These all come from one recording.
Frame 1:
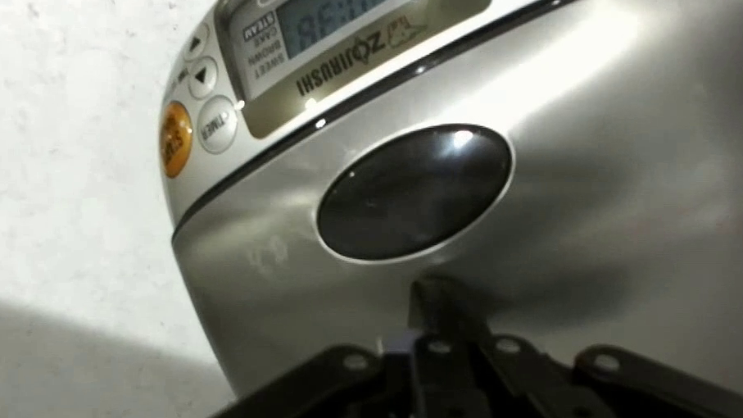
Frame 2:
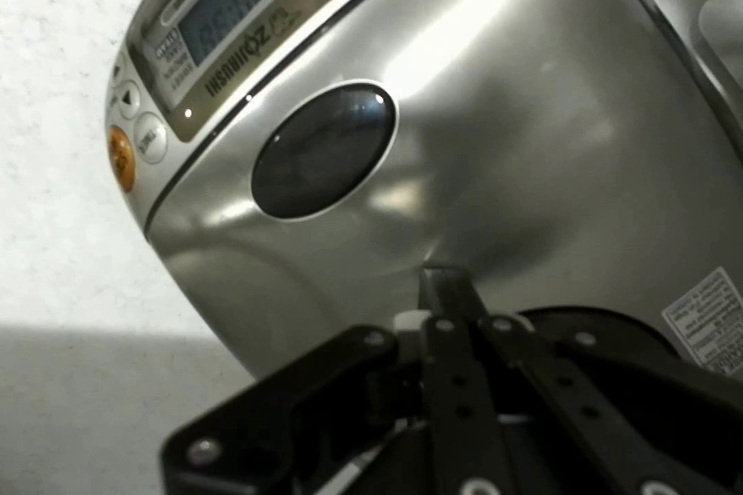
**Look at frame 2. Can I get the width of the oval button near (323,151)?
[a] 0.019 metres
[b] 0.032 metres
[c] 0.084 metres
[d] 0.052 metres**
b

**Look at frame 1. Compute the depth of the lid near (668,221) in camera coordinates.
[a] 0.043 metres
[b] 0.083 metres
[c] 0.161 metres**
c

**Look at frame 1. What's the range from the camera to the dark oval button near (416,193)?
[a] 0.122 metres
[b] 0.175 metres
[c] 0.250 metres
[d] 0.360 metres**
b

